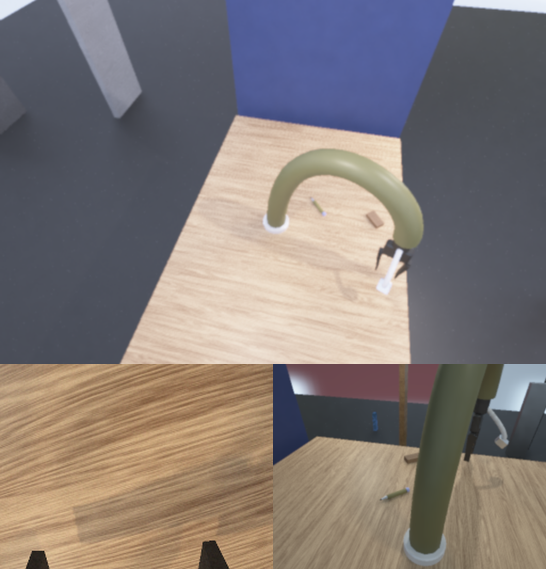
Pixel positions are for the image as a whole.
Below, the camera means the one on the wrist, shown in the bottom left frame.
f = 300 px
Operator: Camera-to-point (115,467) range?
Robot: 10.9 cm
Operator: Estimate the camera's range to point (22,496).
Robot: 11.3 cm
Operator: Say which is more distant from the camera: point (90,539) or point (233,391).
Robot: Point (90,539)
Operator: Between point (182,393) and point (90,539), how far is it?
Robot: 7.2 cm
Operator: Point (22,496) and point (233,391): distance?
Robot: 8.9 cm
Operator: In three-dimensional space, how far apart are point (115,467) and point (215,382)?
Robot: 4.6 cm
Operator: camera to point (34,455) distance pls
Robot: 10.5 cm
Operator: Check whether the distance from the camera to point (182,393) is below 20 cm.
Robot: Yes
